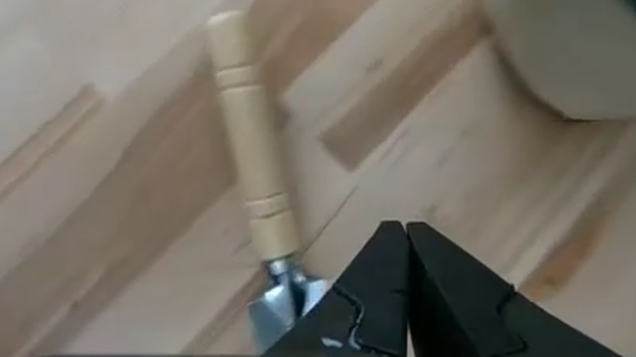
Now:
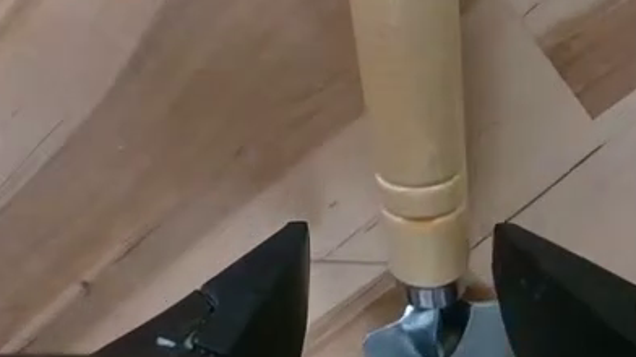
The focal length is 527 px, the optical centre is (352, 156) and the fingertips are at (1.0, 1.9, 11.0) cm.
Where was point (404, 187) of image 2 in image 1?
[257, 200]
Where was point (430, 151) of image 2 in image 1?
[268, 179]
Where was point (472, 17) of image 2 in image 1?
[282, 134]
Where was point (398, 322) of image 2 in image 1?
[267, 293]
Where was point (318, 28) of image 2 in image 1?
[207, 146]
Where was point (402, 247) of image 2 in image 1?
[260, 236]
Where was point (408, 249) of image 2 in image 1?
[264, 236]
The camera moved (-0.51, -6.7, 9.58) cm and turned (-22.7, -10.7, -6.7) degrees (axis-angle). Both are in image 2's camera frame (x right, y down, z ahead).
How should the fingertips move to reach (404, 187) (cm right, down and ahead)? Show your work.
Match in image 1: (257, 200)
Lens distortion: small
Without the rotation = (257, 200) rotated by (22.7, 10.7, 6.7) degrees = (363, -20)
Parallax in y = -20 - 187 = -207 px
Pixels from centre = -20 - 156 = -176 px
Depth = (focal length * move down - pixels from centre * move ahead) / parallax = (527 * (-6.7) - (-176) * 9.58) / (-207) = (-3530.9 - (-1686.08)) / (-207) = -1844.82 / (-207) = 8.9 cm
Right of the camera = (x - centre x) * depth / focal length = (404 - 352) * 8.9 / 527 = 0.9 cm
Down from the camera = (y - centre y) * depth / focal length = (187 - 156) * 8.9 / 527 = 0.5 cm
From the fingertips = (right, down, depth) - fingertips = (0.9, 0.5, 8.9) - (1.0, 1.9, 11.0) = (-0.1, -1.4, -2.1) cm
Between the fingers? no
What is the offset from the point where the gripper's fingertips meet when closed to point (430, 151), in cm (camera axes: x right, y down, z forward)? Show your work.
Match in image 1: (268, 179)
Lens distortion: small
Without the rotation = (268, 179) rotated by (22.7, 10.7, 6.7) degrees = (377, -42)
Parallax in y = -42 - 151 = -193 px
Pixels from centre = -42 - 156 = -198 px
Depth = (focal length * move down - pixels from centre * move ahead) / parallax = (527 * (-6.7) - (-198) * 9.58) / (-193) = (-3530.9 - (-1896.84)) / (-193) = -1634.06 / (-193) = 8.5 cm
Right of the camera = (x - centre x) * depth / focal length = (430 - 352) * 8.5 / 527 = 1.3 cm
Down from the camera = (y - centre y) * depth / focal length = (151 - 156) * 8.5 / 527 = -0.1 cm
From the fingertips = (right, down, depth) - fingertips = (1.3, -0.1, 8.5) - (1.0, 1.9, 11.0) = (0.3, -2.0, -2.5) cm
Between the fingers? no
